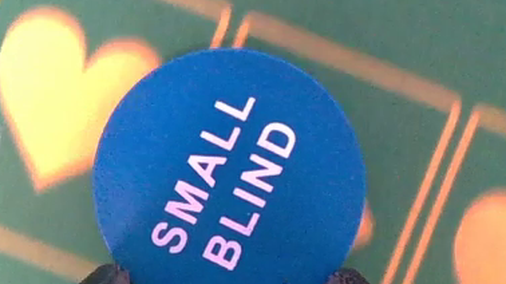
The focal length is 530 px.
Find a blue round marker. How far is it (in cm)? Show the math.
Location: (230, 174)
Opposite edges: (131, 89), (324, 282)
Apparent size = √((324 − 131)² + (282 − 89)²) = 273 px
Real size ≈ 4.6 cm
Distance = focal length × real size / apparent size = 530 × 4.6 / 273 = 8.9 cm
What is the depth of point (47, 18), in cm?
9.5
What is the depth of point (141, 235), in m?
0.088
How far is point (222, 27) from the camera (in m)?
0.095
